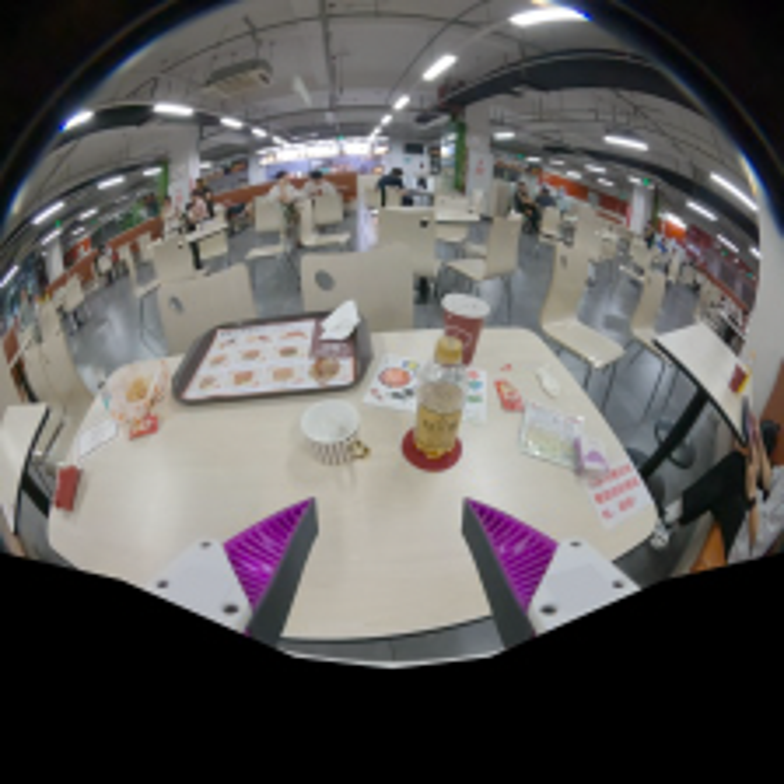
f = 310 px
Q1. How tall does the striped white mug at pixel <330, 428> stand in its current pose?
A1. I'd say 6.0 cm.

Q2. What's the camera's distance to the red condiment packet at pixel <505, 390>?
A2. 55.3 cm or so.

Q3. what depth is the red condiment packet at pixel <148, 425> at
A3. Estimated at 44.6 cm.

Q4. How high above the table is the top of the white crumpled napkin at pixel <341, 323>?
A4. It reaches 4.4 cm.

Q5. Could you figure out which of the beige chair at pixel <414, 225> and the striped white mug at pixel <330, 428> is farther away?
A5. It's the beige chair.

